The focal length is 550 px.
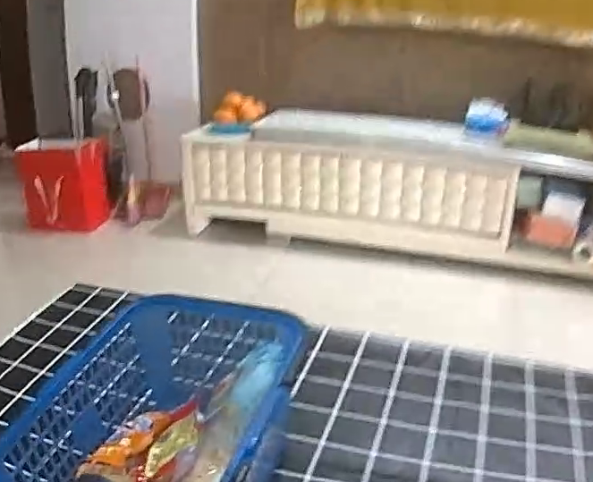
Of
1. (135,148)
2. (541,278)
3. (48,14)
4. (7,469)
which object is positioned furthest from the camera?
(48,14)

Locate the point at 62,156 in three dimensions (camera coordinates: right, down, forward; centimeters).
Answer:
(-93.0, -35.5, 203.1)

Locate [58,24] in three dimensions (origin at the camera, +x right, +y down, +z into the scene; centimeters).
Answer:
(-159.3, -148.2, 322.6)

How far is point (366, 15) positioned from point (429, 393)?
160.7cm

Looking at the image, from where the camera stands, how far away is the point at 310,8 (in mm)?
1879

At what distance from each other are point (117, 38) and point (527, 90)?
169.4 centimetres

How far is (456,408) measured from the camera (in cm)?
54.6

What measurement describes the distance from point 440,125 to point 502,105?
0.814ft

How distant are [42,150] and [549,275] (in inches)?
77.92

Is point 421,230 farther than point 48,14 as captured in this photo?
No

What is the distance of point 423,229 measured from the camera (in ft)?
5.910

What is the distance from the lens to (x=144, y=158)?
2.399 metres

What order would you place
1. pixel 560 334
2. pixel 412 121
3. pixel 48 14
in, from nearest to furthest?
1. pixel 560 334
2. pixel 412 121
3. pixel 48 14

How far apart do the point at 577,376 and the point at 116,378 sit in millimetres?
518

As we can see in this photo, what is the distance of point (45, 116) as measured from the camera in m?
3.526

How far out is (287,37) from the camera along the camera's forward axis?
6.716 feet

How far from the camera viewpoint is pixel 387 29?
1.904 metres

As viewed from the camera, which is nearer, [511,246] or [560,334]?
[560,334]

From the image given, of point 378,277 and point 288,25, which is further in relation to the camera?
point 288,25

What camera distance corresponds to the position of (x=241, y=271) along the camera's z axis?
1.800m

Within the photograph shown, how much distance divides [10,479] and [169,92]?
213.4cm

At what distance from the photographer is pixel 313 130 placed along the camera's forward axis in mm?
1800

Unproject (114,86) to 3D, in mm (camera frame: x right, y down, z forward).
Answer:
(-807, -698, 2272)
